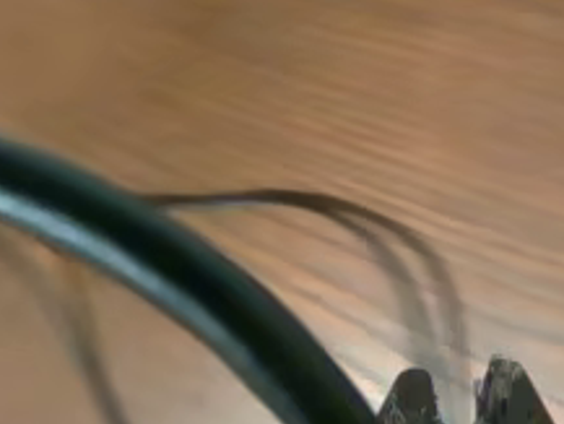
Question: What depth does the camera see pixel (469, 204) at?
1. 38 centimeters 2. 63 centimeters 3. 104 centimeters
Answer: 1

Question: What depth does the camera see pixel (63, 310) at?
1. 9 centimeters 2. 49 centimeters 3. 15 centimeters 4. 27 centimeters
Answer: 2

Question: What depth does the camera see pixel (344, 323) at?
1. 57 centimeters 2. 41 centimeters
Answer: 2

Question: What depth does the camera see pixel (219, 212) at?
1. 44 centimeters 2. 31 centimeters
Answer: 1

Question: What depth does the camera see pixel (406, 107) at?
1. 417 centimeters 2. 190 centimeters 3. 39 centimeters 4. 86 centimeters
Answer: 3

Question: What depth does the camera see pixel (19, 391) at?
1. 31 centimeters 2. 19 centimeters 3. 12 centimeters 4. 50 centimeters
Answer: 4

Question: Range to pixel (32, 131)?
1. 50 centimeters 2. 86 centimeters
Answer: 1

